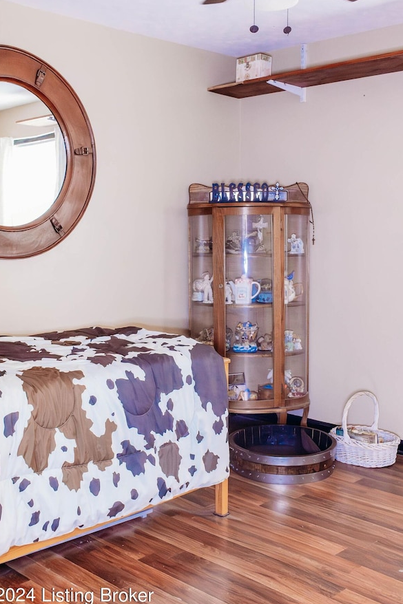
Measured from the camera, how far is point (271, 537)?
2704mm

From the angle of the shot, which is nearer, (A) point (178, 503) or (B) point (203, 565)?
(B) point (203, 565)

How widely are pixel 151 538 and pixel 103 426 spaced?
0.59 metres

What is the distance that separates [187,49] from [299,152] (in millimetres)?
912

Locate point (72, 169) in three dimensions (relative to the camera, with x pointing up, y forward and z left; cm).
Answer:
(68, 343, 66)

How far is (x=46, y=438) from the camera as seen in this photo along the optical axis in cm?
225

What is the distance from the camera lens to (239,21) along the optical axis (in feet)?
11.4

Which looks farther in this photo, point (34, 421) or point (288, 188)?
point (288, 188)

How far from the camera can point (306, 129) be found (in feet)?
13.3

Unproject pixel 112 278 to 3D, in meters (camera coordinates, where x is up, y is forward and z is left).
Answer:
(0.13, 3.70, 0.49)

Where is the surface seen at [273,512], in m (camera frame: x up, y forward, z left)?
(-0.93, 2.97, -0.32)

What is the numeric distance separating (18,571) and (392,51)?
3.02 m

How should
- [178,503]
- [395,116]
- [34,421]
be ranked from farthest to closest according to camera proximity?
[395,116]
[178,503]
[34,421]

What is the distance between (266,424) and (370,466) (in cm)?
67

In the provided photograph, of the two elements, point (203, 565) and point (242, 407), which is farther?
point (242, 407)

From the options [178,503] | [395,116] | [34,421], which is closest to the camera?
[34,421]

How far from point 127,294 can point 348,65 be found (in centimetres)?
170

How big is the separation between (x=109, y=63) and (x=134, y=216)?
83 centimetres

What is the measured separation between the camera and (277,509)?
118 inches

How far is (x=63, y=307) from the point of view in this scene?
348 cm

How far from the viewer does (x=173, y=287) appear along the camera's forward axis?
4030 millimetres

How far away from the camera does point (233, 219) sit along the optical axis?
149 inches

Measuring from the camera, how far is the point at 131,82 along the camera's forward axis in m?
3.70
